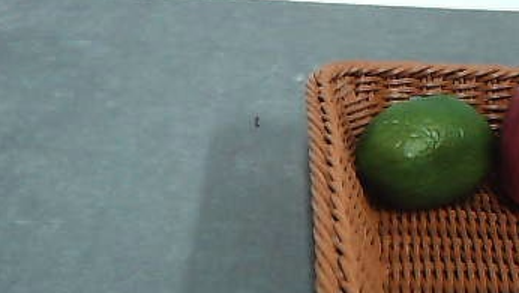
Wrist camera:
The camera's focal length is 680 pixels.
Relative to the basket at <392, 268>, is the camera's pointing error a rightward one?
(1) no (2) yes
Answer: (1)
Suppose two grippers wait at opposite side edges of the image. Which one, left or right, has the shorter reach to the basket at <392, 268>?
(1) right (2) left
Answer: (1)
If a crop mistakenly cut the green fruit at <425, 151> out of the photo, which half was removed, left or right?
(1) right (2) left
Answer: (1)
